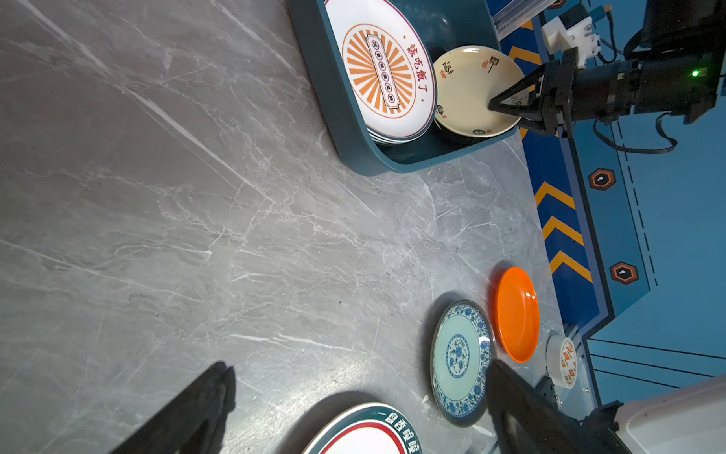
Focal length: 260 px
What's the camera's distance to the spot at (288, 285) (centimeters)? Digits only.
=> 25.4
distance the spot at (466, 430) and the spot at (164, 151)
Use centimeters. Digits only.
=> 47.7
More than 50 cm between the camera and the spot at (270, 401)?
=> no
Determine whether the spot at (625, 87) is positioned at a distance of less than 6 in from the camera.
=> no
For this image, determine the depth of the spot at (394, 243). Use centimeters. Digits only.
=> 34.2
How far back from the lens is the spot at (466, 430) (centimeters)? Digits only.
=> 37.8
